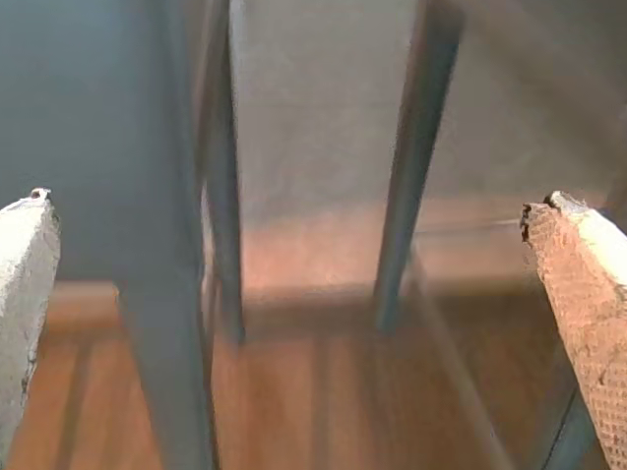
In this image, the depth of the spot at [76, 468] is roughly 78.2 cm.
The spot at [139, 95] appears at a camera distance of 23.9 cm.
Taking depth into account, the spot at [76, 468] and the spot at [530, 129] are 114.6 cm apart.
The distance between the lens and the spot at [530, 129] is 144.7 cm.
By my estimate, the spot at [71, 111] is 24.0 cm from the camera.
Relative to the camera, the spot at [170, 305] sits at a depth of 31.9 cm.
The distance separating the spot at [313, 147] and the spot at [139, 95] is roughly 114.2 cm.
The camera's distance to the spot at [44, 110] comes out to 23.8 cm.
